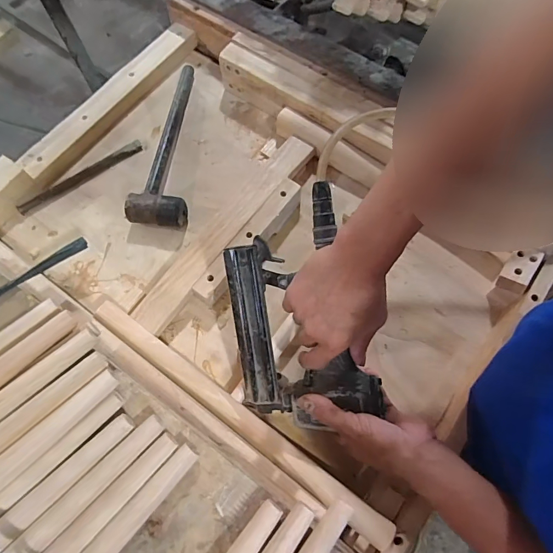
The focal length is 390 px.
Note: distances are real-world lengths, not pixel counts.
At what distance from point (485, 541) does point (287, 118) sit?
0.62 metres

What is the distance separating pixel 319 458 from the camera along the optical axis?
48.9 centimetres

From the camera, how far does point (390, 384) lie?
0.53 meters

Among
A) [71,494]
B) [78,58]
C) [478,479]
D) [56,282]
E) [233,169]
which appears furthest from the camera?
[78,58]

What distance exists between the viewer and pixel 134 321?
1.740ft

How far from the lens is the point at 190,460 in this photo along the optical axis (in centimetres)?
34.1

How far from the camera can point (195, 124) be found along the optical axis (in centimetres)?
70.8

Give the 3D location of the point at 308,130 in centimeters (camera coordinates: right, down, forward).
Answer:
(5.2, -23.3, 64.7)

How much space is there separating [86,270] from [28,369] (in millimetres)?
277

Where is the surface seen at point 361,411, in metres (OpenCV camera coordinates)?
(0.095, 0.152, 0.428)

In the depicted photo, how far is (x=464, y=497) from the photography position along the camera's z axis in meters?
0.36

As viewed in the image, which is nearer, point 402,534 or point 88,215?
point 402,534

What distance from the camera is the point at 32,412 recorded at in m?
0.33

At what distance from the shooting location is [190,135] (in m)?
0.70

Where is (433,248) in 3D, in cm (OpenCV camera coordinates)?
(23.9, -4.0, 60.0)

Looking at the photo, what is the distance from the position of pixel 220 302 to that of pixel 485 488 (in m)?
0.39

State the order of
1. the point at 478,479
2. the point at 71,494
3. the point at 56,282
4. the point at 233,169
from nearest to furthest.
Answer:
the point at 71,494, the point at 478,479, the point at 56,282, the point at 233,169

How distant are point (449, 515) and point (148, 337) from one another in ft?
1.31

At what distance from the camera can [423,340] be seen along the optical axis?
0.55m

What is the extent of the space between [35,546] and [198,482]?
0.14m

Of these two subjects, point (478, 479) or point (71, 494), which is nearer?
point (71, 494)

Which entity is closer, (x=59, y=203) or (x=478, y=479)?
(x=478, y=479)

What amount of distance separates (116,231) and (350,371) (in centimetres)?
42.6
